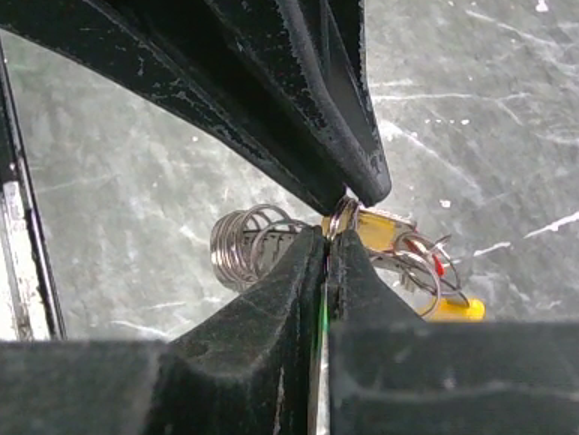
* **distance from pixel column 179, row 99 to pixel column 519, row 414 (metres):** 0.098
* **real distance pixel column 489, row 144 to pixel column 119, row 77 (metres):** 0.393
* **estimated depth of pixel column 119, row 77 (metres):** 0.111
